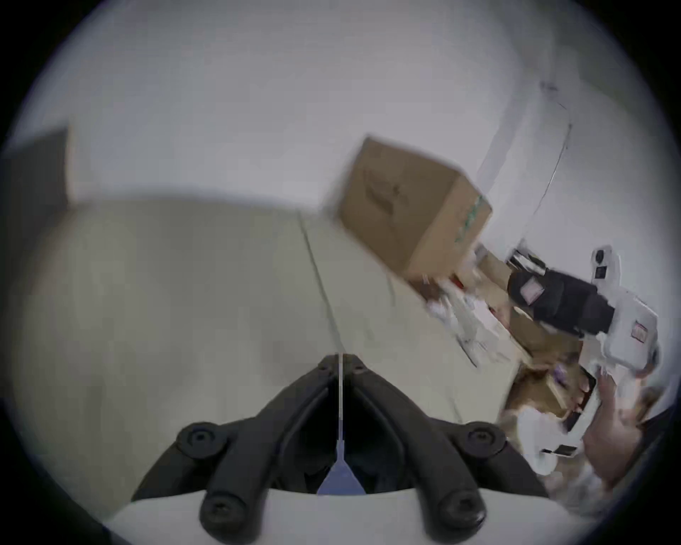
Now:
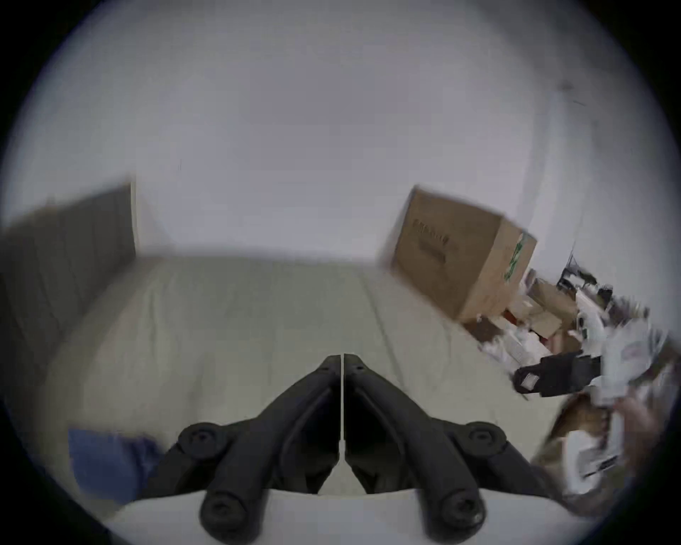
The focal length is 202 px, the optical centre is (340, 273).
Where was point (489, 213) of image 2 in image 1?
[446, 168]
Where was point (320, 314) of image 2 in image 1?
[246, 258]
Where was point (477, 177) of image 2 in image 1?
[438, 139]
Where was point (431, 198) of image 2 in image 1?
[384, 146]
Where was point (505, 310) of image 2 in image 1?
[453, 274]
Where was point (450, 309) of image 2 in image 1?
[395, 263]
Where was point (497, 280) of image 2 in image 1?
[447, 239]
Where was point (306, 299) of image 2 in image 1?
[232, 241]
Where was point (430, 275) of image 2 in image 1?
[375, 227]
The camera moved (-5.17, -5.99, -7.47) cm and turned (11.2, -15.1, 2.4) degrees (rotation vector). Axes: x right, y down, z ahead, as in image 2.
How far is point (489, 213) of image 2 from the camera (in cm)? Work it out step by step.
Same point in image 1: (446, 168)
Lens distortion: too large to triangulate
Estimated depth ≈ 64.8 cm
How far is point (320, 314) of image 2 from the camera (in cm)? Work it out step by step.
Same point in image 1: (246, 258)
Lens distortion: too large to triangulate
Estimated depth ≈ 63.3 cm
